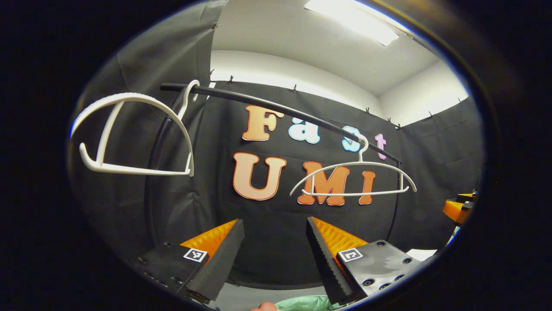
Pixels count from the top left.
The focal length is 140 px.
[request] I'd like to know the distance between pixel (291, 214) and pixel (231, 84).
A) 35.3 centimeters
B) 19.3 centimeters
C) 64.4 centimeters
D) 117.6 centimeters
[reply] D
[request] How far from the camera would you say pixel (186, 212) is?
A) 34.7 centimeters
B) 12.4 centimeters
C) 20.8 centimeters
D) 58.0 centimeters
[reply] D
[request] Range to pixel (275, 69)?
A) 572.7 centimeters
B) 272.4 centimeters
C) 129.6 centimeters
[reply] C
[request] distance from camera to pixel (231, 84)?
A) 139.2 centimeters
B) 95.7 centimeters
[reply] B
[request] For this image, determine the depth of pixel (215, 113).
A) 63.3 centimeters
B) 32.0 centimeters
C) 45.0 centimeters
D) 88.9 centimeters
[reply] D
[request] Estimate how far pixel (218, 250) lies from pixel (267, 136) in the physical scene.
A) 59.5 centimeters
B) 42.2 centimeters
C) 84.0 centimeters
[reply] C
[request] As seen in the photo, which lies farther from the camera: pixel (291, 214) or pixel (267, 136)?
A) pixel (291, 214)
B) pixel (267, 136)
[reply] B
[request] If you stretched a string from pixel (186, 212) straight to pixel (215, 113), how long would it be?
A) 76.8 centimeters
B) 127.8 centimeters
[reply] A
